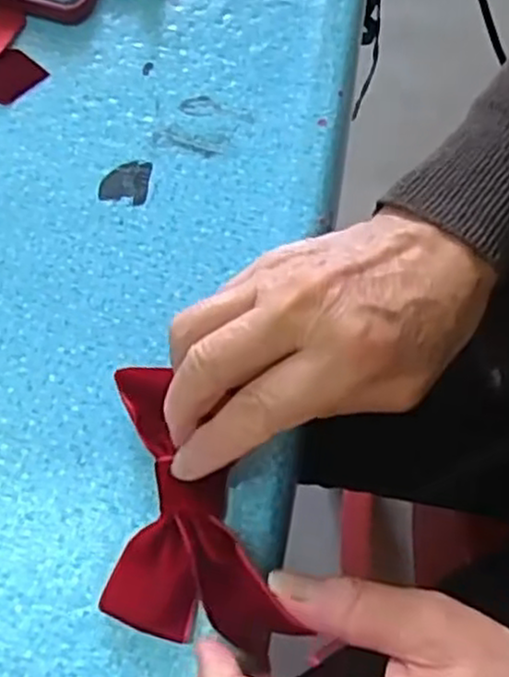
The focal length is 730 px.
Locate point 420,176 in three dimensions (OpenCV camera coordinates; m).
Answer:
(0.072, -0.071, 0.314)

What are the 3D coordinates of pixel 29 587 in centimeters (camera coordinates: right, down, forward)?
(-9.4, 10.3, 31.4)

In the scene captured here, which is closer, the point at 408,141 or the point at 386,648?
the point at 386,648

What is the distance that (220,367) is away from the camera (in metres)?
0.28

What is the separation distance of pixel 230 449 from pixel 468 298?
4.37 inches

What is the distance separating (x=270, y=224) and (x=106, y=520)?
162mm

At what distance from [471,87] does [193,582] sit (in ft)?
3.63

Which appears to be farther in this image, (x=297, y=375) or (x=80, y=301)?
(x=80, y=301)

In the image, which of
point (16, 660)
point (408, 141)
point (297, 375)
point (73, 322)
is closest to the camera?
point (297, 375)

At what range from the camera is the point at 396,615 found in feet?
0.92

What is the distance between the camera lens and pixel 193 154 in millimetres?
383

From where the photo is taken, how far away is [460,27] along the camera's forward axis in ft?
3.87

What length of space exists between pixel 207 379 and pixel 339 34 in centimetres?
24.2

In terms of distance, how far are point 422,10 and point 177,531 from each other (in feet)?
3.63

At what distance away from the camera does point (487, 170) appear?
30.9 cm

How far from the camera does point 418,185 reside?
12.32 inches

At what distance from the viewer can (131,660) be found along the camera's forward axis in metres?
0.31

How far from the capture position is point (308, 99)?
39.7 cm

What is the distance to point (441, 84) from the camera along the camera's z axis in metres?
1.21

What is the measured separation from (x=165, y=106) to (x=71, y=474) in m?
0.20

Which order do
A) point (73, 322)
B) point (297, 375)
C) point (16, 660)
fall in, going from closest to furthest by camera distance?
point (297, 375) < point (16, 660) < point (73, 322)

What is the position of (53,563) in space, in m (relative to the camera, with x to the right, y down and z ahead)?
(-0.085, 0.094, 0.318)
